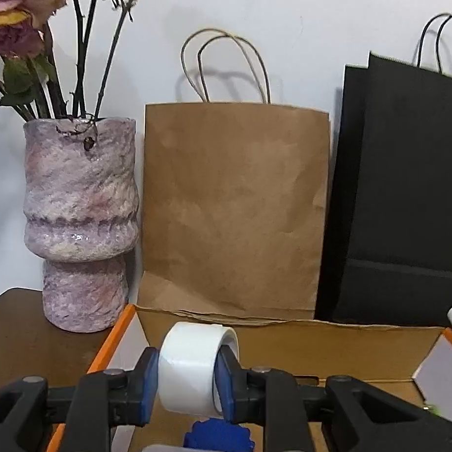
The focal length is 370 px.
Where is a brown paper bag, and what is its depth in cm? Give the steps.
Pixel: (234, 177)
Edge pixels: (143, 168), (327, 178)
Apparent size = sqrt((327 - 143)^2 + (178 - 168)^2) = 184 px
Actual size: about 20.7 cm
Distance = focal length * actual size / apparent size = 370 * 20.7 / 184 = 41.6 cm
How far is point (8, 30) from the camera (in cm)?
22.8
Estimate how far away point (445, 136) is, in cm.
27.7
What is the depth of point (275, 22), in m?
0.364
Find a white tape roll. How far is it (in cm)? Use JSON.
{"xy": [191, 345], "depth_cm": 14.5}
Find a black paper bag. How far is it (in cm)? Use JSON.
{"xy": [441, 179], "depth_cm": 29.1}
